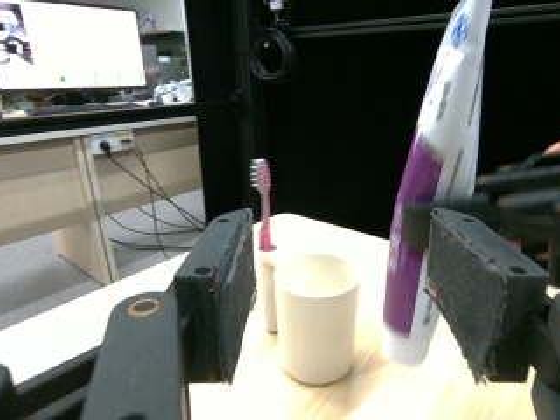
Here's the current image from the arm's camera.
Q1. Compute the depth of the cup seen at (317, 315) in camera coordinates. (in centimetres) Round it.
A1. 30 cm

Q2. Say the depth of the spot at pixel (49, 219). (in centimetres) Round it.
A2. 145 cm

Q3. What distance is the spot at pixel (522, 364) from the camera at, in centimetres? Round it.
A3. 7 cm

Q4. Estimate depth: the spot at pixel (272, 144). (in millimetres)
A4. 1417 mm

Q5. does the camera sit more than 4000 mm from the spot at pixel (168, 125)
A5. no

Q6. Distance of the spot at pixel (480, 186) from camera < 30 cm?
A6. yes

